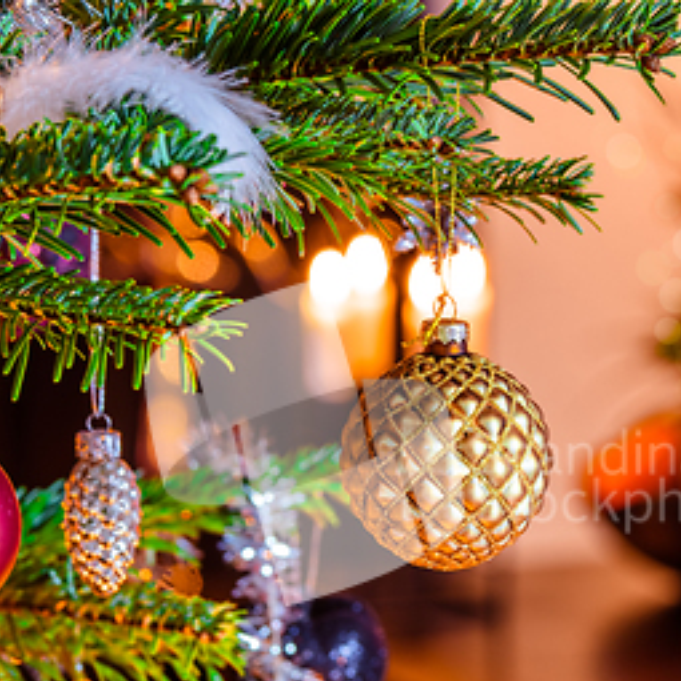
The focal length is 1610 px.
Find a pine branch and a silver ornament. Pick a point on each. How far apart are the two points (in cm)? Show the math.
Pine branch: at (417, 174), depth: about 49.9 cm
Silver ornament: at (102, 511), depth: about 51.8 cm
Offset across the image: about 14.7 cm
Depth offset = 51.8 - 49.9 = 1.9 cm
Total distance = sqrt(offset across the image^2 + depth offset^2) = sqrt(14.7^2 + 1.9^2) = 14.8 cm
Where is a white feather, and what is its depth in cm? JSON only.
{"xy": [156, 89], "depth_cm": 42.6}
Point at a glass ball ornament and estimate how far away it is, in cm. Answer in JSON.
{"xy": [447, 455], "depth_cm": 47.3}
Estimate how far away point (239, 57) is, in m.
0.469
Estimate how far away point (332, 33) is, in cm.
45.8
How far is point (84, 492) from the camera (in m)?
0.520
